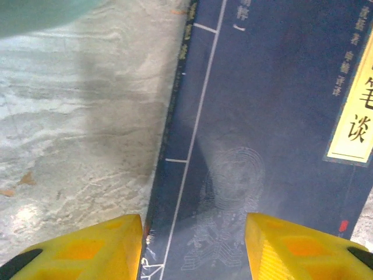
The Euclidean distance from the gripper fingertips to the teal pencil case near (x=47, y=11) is 9 cm.
